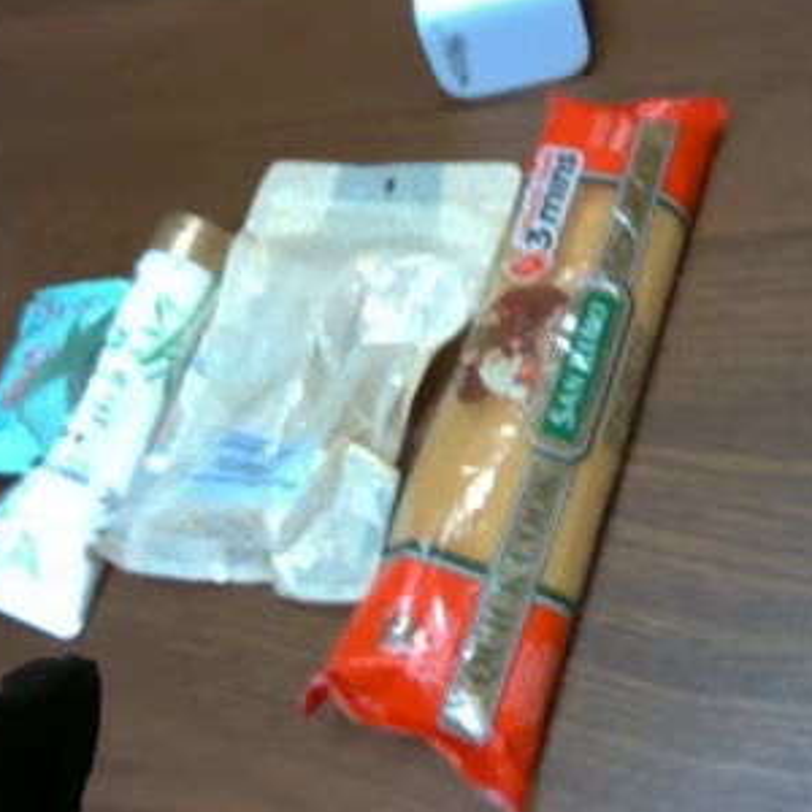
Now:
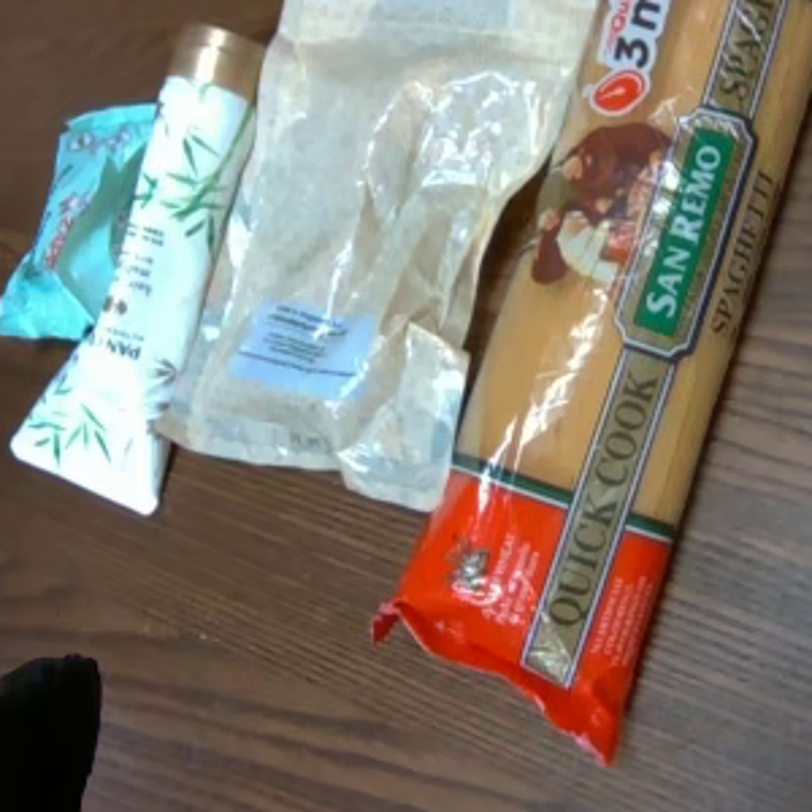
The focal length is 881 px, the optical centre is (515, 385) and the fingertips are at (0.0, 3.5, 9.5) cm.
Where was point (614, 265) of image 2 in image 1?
[525, 387]
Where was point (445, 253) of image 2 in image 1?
[380, 393]
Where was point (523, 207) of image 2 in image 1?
[447, 362]
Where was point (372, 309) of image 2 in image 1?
[316, 434]
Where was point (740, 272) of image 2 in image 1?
[624, 400]
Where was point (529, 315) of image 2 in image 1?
[454, 427]
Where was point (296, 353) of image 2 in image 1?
[245, 470]
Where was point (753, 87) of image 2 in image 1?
[631, 267]
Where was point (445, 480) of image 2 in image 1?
[375, 571]
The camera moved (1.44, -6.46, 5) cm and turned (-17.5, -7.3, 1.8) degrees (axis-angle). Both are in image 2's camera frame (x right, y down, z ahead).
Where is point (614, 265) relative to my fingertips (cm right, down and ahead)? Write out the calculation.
Match in image 1: (525, 387)
Lens distortion: small
With the camera's turn undone = (525, 387) rotated by (17.5, 7.3, -1.8) degrees = (638, 105)
Shift in y = 105 - 265 = -160 px
Pixels from centre = 105 - 385 = -280 px
Depth = (focal length * move down - pixels from centre * move ahead) / shift = (881 * (-6.46) - (-280) * 5) / (-160) = (-5691.26 - (-1400)) / (-160) = -4291.26 / (-160) = 26.8 cm
Right of the camera = (x - centre x) * depth / focal length = (614 - 515) * 26.8 / 881 = 3.0 cm
Down from the camera = (y - centre y) * depth / focal length = (265 - 385) * 26.8 / 881 = -3.7 cm
From the fingertips = (right, down, depth) - fingertips = (3.0, -3.7, 26.8) - (0.0, 3.5, 9.5) = (3.0, -7.2, 17.3) cm
Would closing now pinch that exact spot? no
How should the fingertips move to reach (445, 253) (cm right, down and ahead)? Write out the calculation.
Match in image 1: (380, 393)
Lens distortion: small
With the camera's turn undone = (380, 393) rotated by (17.5, 7.3, -1.8) degrees = (487, 120)
Shift in y = 120 - 253 = -133 px
Pixels from centre = 120 - 385 = -265 px
Depth = (focal length * move down - pixels from centre * move ahead) / shift = (881 * (-6.46) - (-265) * 5) / (-133) = (-5691.26 - (-1325)) / (-133) = -4366.26 / (-133) = 32.8 cm
Right of the camera = (x - centre x) * depth / focal length = (445 - 515) * 32.8 / 881 = -2.6 cm
Down from the camera = (y - centre y) * depth / focal length = (253 - 385) * 32.8 / 881 = -4.9 cm
From the fingertips = (right, down, depth) - fingertips = (-2.6, -4.9, 32.8) - (0.0, 3.5, 9.5) = (-2.6, -8.4, 23.3) cm
Would closing now pinch that exact spot? no
